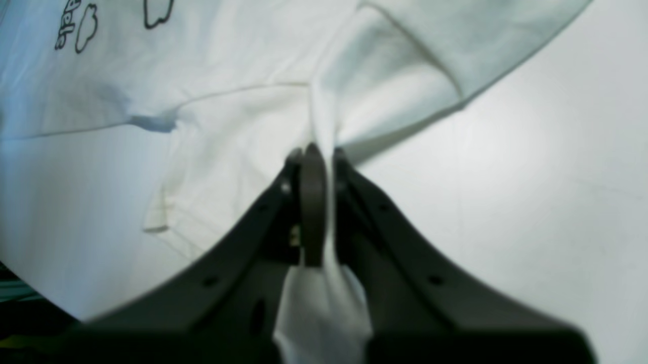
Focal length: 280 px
From where this photo was taken, how far away is the surface at (x=642, y=54)? No need to be exact. Use a full sentence.
Relative to the camera, the surface at (x=642, y=54) sits at a depth of 3 inches.

How far is the surface at (x=602, y=111) from me, looking through this camera? No need to be exact. Use a full sentence.
Along the camera's viewing axis, the surface at (x=602, y=111) is 3 inches out.

Depth to the surface at (x=600, y=181), please. No need to be exact. Use a full sentence.
The distance from the camera to the surface at (x=600, y=181) is 3 inches.

the depth at the surface at (x=624, y=55)? No need to be exact. Use a full sentence.
The estimated depth of the surface at (x=624, y=55) from the camera is 3 inches.

How far into the scene is the surface at (x=285, y=186), counting from the camera? No need to be exact. Use a full sentence.
Along the camera's viewing axis, the surface at (x=285, y=186) is 4 inches out.

